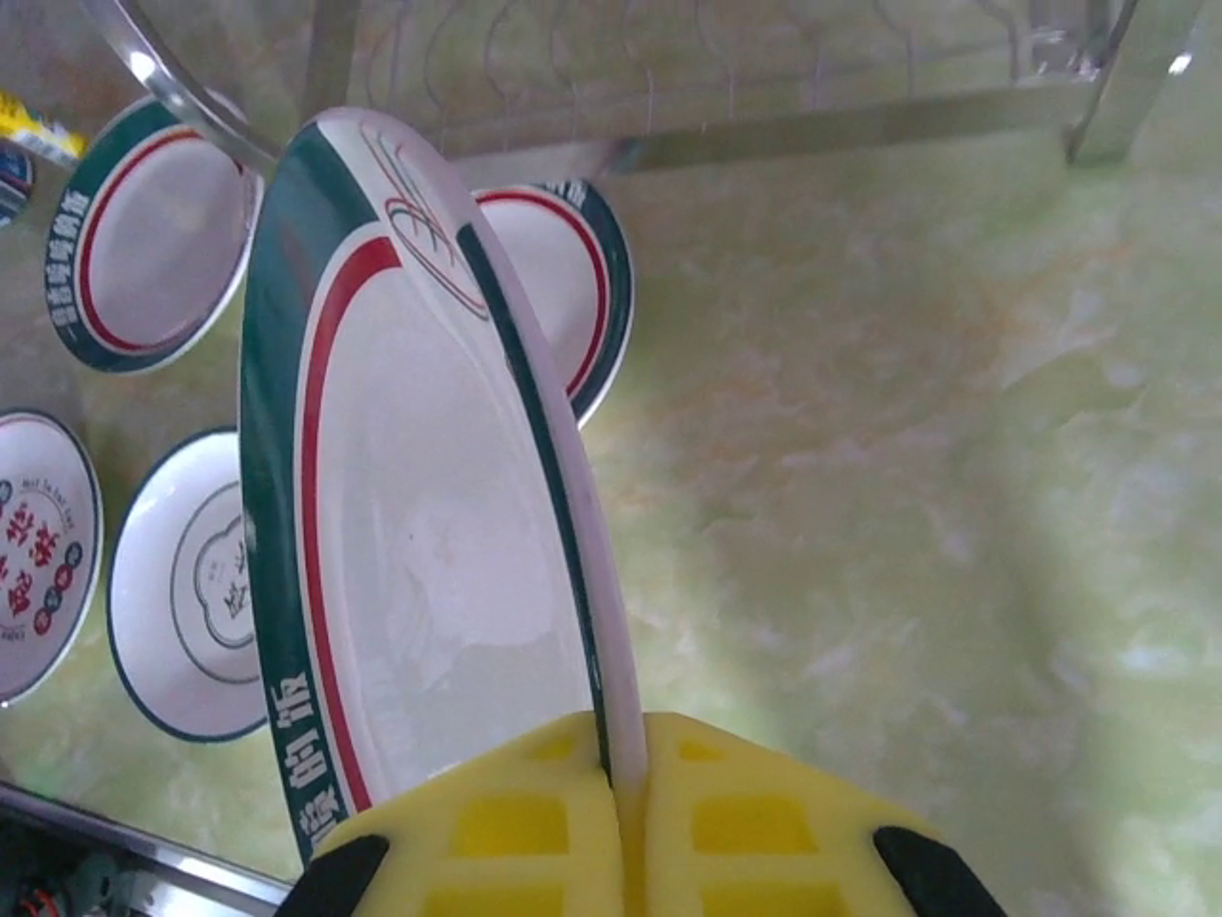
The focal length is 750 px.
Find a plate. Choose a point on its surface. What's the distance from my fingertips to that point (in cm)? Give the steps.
Where the fingertips would meet: pixel (630, 751), depth ≈ 9.3 cm
Plate: pixel (48, 482), depth ≈ 51.3 cm
Ahead = object depth - fingertip depth = 51.3 - 9.3 = 42.0 cm
Right of the fingertips ≈ -39.8 cm
Down from the fingertips ≈ -2.1 cm
Straight-line distance = √(ahead² + right² + down²) = √(42.0² + (-39.8)² + (-2.1)²) = 57.9 cm
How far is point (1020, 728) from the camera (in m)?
0.288
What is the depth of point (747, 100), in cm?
37.2
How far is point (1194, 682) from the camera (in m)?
0.271
